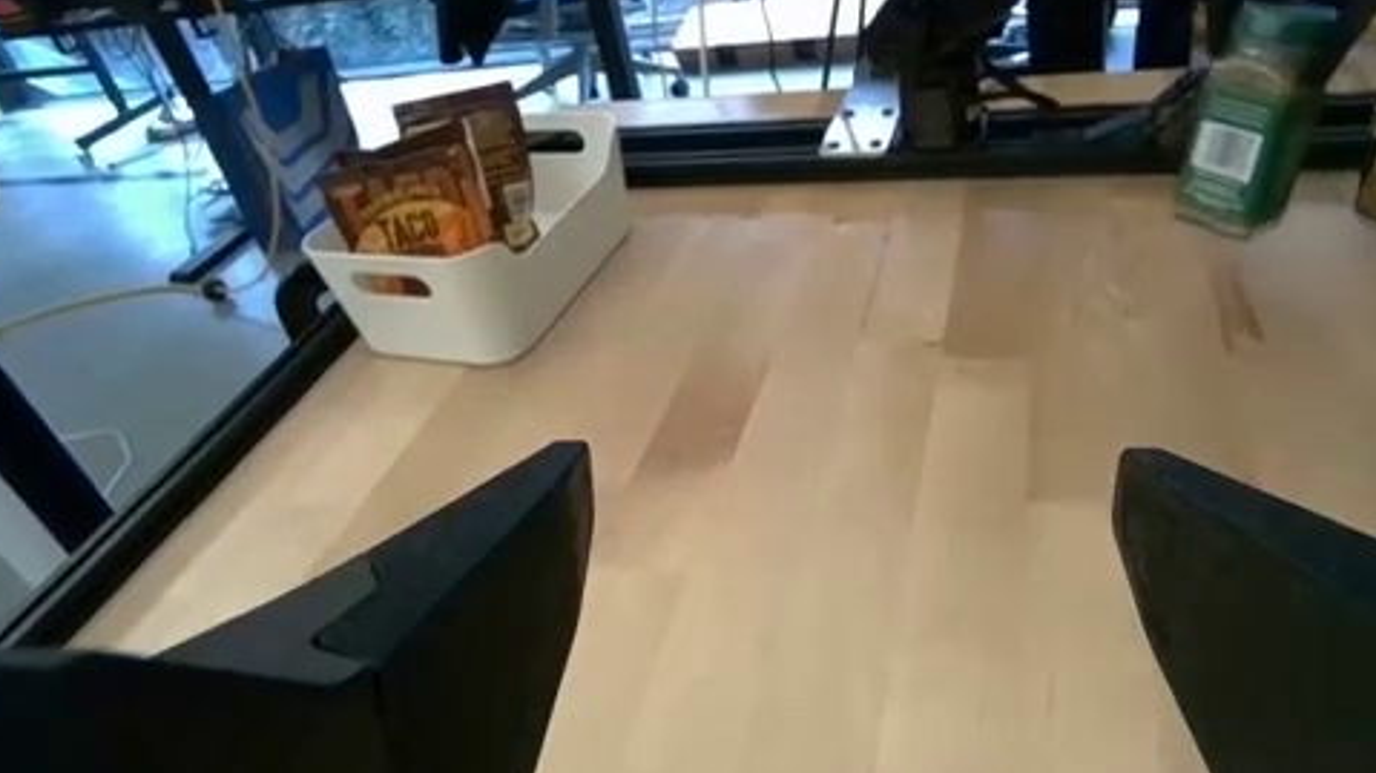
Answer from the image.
In this image, the depth of the green-lidded jar at (1259, 110) is roughly 43.4 cm.
The actual length of the green-lidded jar at (1259, 110) is close to 10.7 cm.
